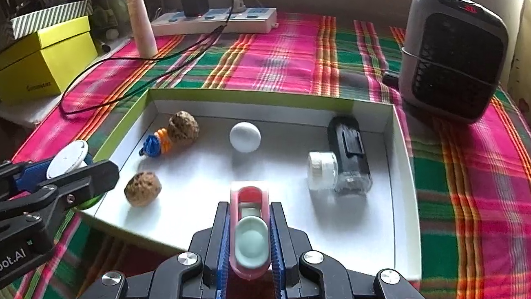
What's the z-distance of the white ball at pixel column 245, row 137 from the camera? In m, please. -> 0.20 meters
Am I right that the white ball at pixel column 245, row 137 is wider than 0.01 meters? Return a boolean. -> true
So how far away from us is the white tube at pixel column 140, row 15 in this picture? In m, please. -> 0.33 meters
At what distance from the camera does the small white-capped jar at pixel column 322, row 170 appear? In m, please. -> 0.16 meters
Measure the grey heater at pixel column 452, row 56 to the small white-capped jar at pixel column 322, row 170, straight line. In m, please. -> 0.18 meters
